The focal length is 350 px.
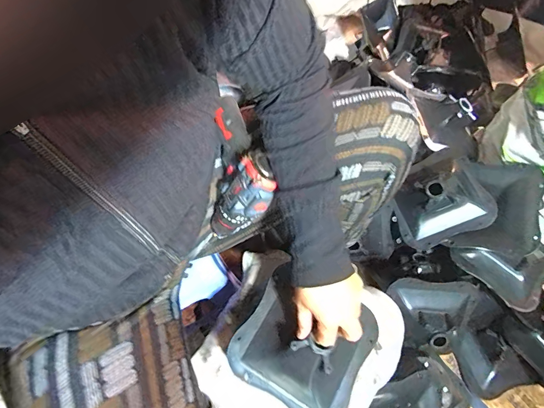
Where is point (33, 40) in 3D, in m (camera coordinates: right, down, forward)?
(-0.097, -0.067, 0.143)

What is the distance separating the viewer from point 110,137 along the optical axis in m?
0.195

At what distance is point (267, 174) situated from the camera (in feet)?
1.376

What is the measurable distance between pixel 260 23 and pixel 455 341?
2.552 feet

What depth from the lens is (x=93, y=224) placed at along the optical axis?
0.682 ft

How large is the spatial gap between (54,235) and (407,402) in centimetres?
73.6

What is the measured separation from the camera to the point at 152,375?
0.381 meters

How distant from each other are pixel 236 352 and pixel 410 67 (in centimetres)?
79.7

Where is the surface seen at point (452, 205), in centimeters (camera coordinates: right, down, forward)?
(36.7, 0.3, 70.6)

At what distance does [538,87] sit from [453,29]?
0.591 metres

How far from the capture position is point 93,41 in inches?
6.38

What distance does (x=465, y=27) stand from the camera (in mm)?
1091

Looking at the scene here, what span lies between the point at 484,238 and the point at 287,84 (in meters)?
0.557

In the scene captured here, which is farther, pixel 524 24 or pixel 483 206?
pixel 524 24

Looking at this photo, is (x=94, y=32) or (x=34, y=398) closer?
(x=94, y=32)

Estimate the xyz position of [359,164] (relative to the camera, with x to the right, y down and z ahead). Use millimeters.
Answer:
(116, -52, 463)

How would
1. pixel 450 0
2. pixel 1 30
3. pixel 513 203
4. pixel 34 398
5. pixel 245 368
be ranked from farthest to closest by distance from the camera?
pixel 450 0, pixel 513 203, pixel 245 368, pixel 34 398, pixel 1 30

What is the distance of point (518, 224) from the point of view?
675 millimetres

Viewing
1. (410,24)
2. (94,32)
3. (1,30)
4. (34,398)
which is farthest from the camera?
(410,24)

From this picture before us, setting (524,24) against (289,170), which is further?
(524,24)

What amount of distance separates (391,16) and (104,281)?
1.279 m

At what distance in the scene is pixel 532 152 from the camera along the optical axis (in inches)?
27.04

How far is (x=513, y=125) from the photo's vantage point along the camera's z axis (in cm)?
73.1
